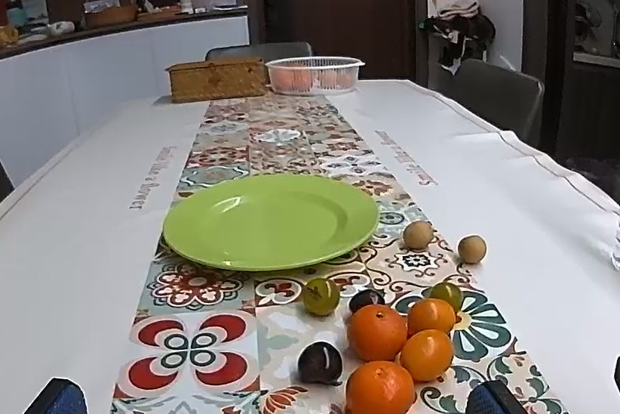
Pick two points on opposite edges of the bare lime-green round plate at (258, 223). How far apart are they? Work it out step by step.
Physical size ≈ 21.8 cm
Opposite edges: (163, 229), (378, 215)
Size in pixels = sqrt((378 - 163)^2 + (229 - 215)^2) = 215 px
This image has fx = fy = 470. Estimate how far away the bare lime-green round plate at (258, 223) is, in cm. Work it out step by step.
Depth = focal length * physical size / size in pixels = 470 * 21.8 / 215 = 47.7 cm
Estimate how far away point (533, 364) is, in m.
0.285
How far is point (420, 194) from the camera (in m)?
0.548
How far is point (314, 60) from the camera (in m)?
1.302
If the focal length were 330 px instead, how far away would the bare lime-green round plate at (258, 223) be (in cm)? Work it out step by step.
Depth = focal length * physical size / size in pixels = 330 * 21.8 / 215 = 33.5 cm
